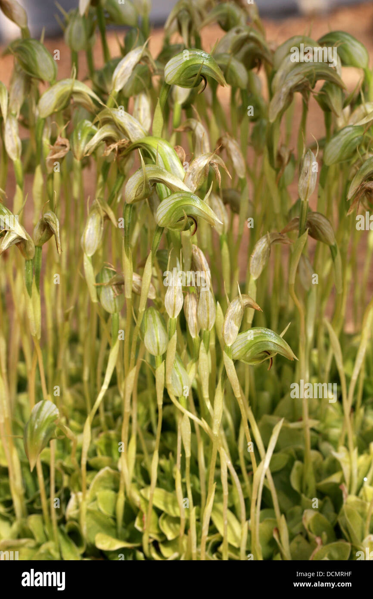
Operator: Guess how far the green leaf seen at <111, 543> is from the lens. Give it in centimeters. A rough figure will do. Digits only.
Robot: 30
